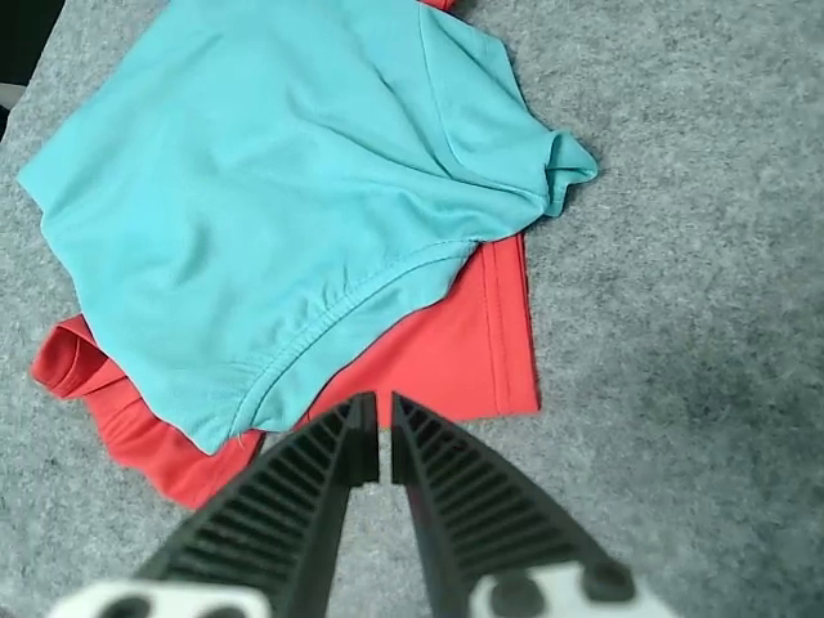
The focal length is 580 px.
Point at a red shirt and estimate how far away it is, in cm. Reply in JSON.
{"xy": [443, 366], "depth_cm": 26.2}
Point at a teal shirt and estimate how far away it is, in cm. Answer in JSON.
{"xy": [282, 193], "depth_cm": 29.3}
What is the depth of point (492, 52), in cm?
28.7
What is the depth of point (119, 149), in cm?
32.6
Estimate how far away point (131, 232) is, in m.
0.305
